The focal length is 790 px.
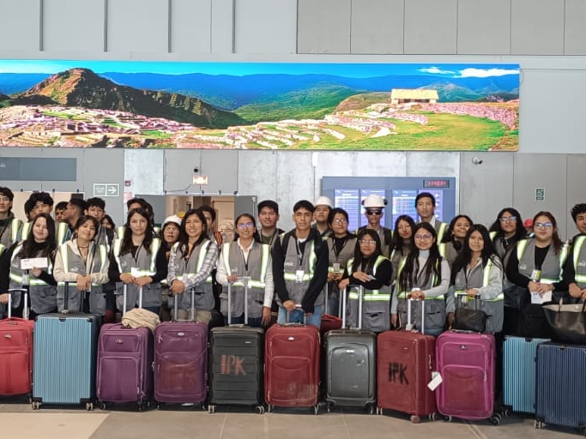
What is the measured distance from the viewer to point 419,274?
23.1ft

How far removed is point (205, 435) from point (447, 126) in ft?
45.5

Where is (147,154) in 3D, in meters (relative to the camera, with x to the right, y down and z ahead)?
(-3.44, -1.53, 18.43)

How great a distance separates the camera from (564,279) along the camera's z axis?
21.9 feet

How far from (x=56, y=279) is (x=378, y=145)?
12.5 meters

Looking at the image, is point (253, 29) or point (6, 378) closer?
point (6, 378)

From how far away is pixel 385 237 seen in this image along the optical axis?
330 inches

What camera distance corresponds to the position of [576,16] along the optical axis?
60.8ft

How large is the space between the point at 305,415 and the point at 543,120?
1392 centimetres

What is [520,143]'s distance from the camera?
18665mm

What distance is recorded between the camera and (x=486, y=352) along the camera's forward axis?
634cm

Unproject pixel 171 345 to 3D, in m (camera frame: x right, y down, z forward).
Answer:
(-1.04, 1.07, 6.67)

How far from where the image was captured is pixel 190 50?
18.4m

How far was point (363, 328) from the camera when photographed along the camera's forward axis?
7069 millimetres

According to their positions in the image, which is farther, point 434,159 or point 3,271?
point 434,159

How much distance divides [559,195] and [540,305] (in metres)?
12.8

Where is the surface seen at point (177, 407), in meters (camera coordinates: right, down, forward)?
(-1.01, 1.63, 6.82)

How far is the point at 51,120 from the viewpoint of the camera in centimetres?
1830

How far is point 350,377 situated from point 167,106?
12832mm

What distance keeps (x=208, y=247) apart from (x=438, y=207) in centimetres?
1211
